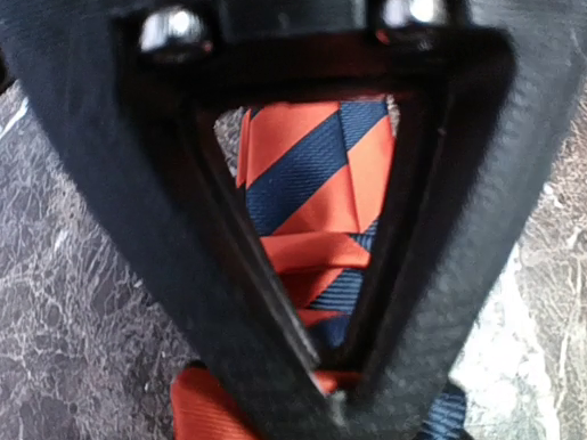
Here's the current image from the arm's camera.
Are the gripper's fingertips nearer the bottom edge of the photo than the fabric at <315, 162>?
Yes.
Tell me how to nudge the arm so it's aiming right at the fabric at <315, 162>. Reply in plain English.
Move 1 mm left and 39 mm up.
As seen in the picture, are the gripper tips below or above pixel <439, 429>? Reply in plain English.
The gripper tips appear above pixel <439, 429> in the picture.
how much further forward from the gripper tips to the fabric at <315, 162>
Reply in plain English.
57 mm in the pointing direction.
